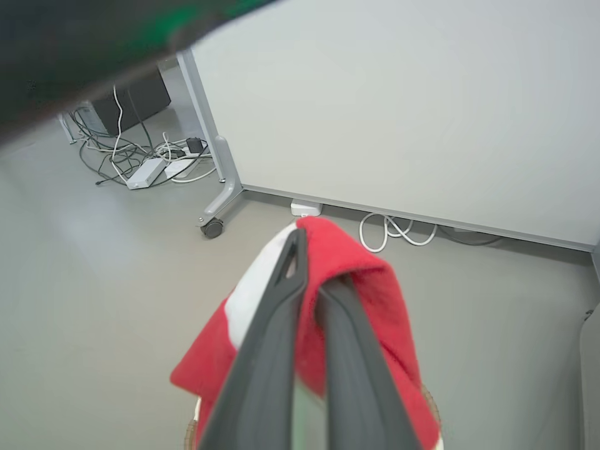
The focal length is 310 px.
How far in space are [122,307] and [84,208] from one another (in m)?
0.615

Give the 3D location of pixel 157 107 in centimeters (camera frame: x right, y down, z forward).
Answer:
(-94.2, -77.6, 202.9)

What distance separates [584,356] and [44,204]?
1697mm

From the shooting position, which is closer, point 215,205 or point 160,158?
point 215,205

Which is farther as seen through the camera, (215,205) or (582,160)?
(215,205)

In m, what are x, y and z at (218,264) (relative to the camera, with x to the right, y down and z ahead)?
(-0.219, 0.106, 0.831)

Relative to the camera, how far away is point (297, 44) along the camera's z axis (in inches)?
24.20

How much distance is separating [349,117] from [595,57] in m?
0.419

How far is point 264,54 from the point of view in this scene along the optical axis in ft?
2.177

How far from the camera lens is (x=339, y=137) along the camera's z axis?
708 mm

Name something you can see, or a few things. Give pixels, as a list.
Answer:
- white band (245, 307)

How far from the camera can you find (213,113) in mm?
845

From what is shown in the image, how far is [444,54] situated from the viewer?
50.5 centimetres

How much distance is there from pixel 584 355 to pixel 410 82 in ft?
1.700

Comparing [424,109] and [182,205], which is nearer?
[424,109]

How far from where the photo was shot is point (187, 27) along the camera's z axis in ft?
0.244

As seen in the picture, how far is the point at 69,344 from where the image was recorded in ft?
2.328

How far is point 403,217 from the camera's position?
76.7cm
